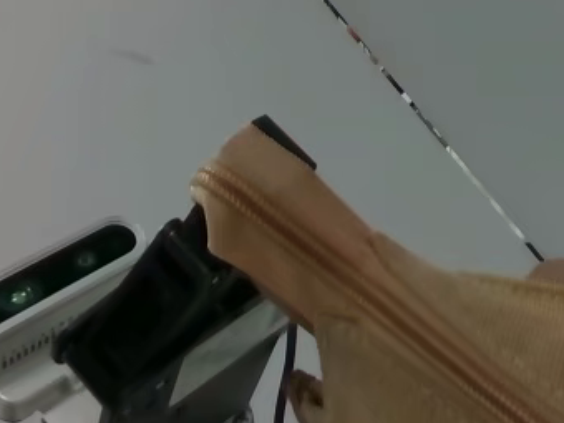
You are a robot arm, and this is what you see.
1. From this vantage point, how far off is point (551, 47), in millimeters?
703 mm
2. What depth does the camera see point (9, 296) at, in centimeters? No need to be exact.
35 cm
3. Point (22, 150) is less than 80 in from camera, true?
yes
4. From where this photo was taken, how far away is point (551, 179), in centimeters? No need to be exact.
83 cm
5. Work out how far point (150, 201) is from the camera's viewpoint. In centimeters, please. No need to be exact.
88 cm
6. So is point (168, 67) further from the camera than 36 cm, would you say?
yes
